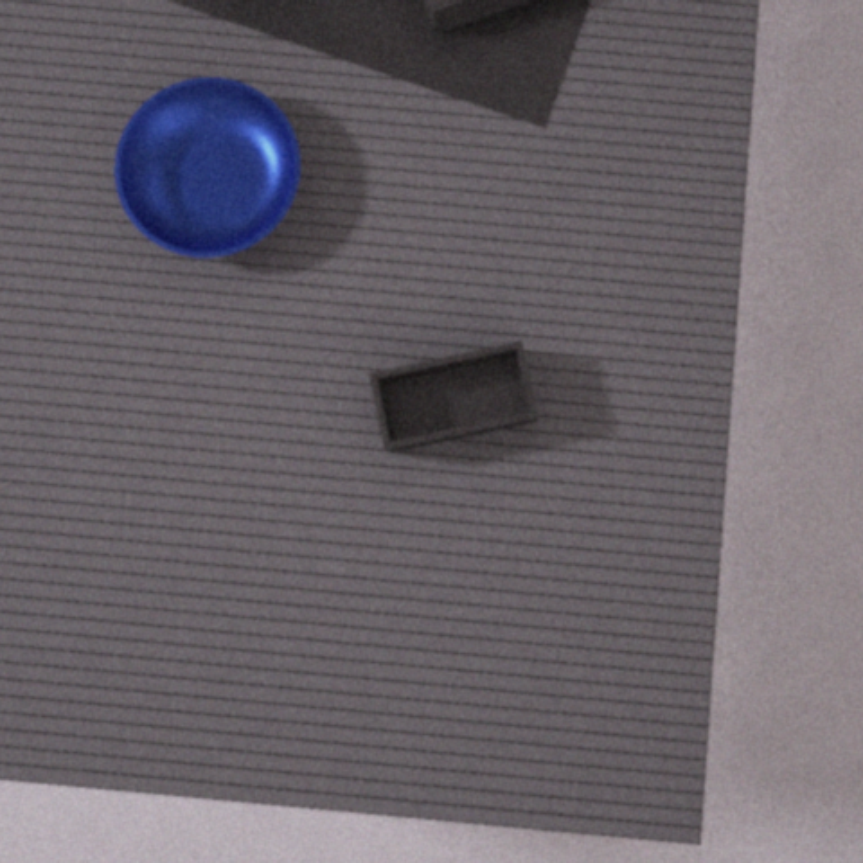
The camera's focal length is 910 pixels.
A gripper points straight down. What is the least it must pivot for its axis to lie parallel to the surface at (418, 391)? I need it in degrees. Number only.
90

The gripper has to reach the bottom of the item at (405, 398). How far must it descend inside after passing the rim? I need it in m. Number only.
0.023

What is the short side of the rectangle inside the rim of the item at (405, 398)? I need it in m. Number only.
0.035

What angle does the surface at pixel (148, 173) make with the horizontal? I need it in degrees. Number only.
37

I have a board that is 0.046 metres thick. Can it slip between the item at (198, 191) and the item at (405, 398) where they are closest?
yep

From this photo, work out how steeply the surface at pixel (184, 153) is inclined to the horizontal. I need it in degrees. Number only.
3

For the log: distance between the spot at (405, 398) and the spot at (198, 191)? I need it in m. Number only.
0.167

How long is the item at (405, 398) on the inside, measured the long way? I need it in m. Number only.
0.076

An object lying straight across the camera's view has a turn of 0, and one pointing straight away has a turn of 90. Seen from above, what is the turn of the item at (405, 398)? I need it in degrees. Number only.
12

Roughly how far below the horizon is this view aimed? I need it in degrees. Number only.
83

